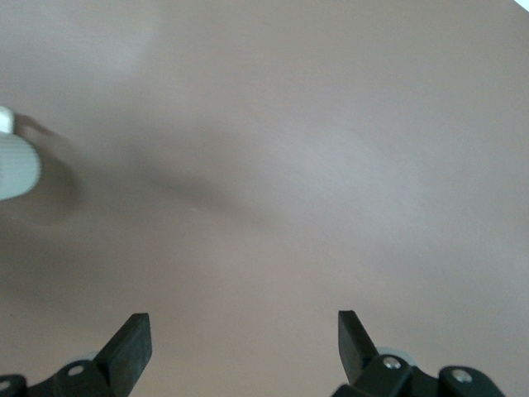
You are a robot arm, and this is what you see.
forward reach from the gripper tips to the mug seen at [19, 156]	7.8 inches.
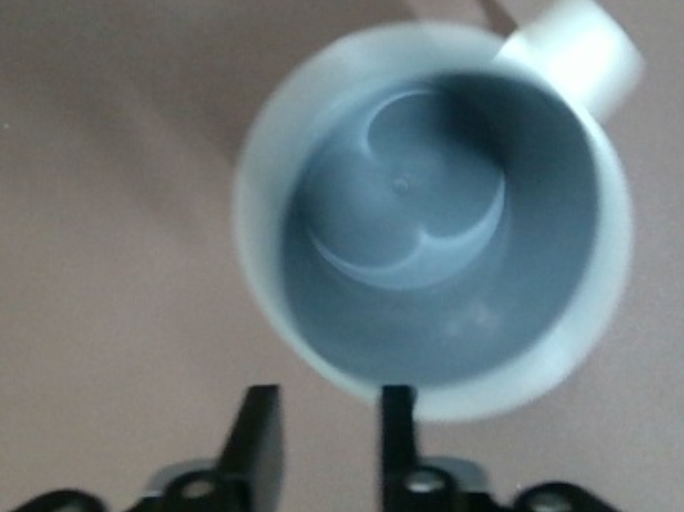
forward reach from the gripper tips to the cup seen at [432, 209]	3.8 inches.
